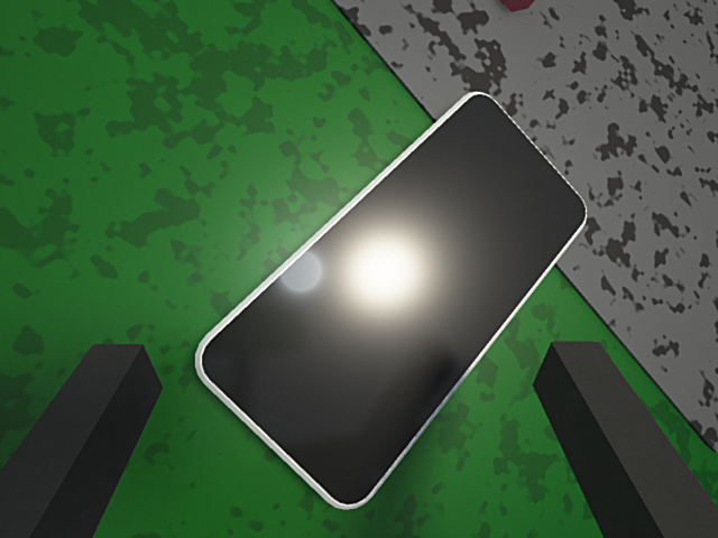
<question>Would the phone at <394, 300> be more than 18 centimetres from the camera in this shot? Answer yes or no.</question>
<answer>no</answer>
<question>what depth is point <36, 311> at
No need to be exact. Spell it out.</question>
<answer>eleven centimetres</answer>
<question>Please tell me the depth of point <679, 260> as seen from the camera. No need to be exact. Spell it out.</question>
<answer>seventeen centimetres</answer>
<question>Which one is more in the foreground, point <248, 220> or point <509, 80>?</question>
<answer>point <248, 220></answer>
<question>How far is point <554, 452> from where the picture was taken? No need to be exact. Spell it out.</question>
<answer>fourteen centimetres</answer>
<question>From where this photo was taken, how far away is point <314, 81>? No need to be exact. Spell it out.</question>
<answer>fourteen centimetres</answer>
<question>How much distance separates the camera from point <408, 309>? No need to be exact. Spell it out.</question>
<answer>thirteen centimetres</answer>
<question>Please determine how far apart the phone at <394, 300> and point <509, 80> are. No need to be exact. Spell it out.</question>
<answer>eleven centimetres</answer>
